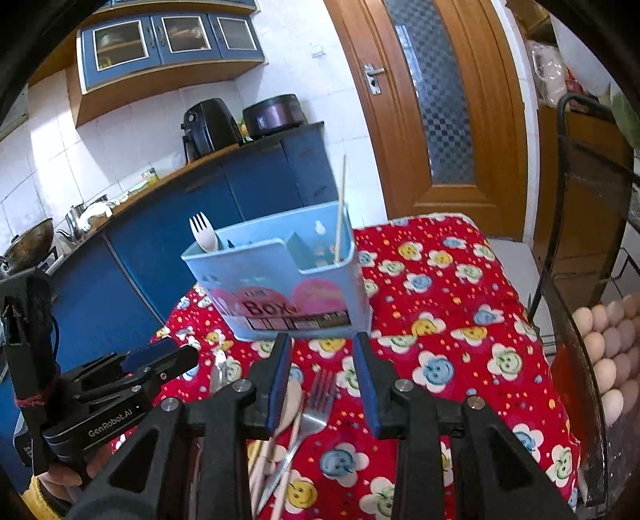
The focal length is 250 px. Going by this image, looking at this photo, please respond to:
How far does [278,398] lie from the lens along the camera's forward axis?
0.080 meters

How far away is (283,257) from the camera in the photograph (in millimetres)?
210

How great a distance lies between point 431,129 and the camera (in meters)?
0.992

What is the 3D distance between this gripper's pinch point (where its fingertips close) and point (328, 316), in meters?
0.124

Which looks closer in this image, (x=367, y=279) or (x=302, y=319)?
(x=302, y=319)

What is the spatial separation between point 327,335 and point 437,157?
48.53 inches

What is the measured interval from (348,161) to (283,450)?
145.6cm

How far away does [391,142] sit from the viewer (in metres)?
1.132

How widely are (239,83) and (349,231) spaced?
1.722m

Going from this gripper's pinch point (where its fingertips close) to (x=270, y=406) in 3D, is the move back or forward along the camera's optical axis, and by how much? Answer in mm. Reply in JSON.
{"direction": "back", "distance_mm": 57}

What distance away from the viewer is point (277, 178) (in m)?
1.021

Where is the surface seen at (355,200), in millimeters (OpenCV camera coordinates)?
(218, -497, 1503)

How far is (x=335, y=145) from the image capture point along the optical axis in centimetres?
130.6

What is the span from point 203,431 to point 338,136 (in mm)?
1491

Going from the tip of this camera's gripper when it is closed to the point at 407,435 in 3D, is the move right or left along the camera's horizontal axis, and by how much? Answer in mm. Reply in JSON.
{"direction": "right", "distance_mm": 24}

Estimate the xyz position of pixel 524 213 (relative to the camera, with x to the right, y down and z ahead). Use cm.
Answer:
(113.1, -36.2, 98.0)

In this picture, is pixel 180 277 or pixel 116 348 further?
pixel 180 277

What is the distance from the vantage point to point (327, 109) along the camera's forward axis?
3.831ft

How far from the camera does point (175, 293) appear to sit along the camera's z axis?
0.667 meters

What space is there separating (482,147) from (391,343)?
1.245m

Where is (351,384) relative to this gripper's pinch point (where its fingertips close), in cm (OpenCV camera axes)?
(2.8, 6.5, 8.8)

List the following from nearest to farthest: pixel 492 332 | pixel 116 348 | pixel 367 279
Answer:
1. pixel 492 332
2. pixel 367 279
3. pixel 116 348

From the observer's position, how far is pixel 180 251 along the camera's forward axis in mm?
672

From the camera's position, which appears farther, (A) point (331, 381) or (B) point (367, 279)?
(B) point (367, 279)

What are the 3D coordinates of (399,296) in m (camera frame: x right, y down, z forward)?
(0.101, 0.024, 0.305)

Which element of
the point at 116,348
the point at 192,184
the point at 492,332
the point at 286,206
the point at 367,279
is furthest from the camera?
the point at 286,206

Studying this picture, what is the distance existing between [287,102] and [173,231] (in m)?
0.888
